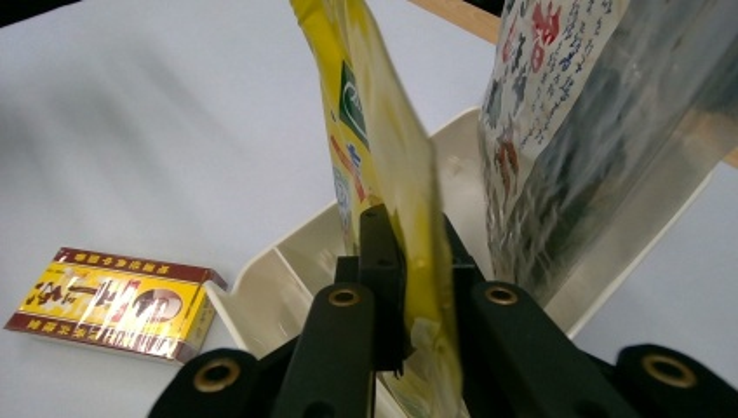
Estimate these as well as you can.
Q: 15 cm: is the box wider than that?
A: No
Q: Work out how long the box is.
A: 12.2 cm
